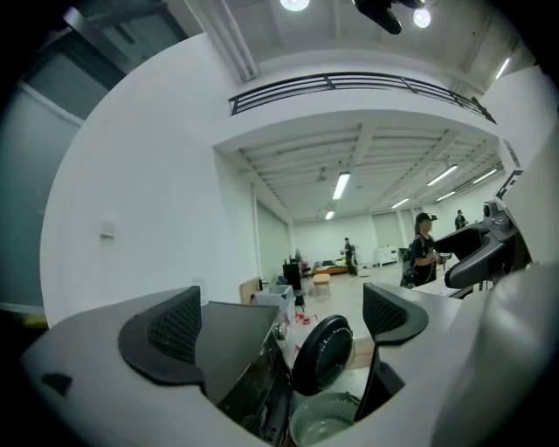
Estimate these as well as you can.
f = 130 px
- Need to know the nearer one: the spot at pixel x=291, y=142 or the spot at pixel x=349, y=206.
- the spot at pixel x=291, y=142
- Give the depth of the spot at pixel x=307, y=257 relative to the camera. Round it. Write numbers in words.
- five hundred seventy-eight centimetres
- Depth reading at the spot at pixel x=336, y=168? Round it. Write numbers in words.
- two hundred forty-nine centimetres
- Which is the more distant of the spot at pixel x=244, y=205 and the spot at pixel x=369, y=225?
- the spot at pixel x=369, y=225
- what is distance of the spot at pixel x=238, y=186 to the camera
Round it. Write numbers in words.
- one hundred ninety-two centimetres
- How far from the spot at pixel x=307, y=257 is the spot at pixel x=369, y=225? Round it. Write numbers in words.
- three hundred twenty-seven centimetres
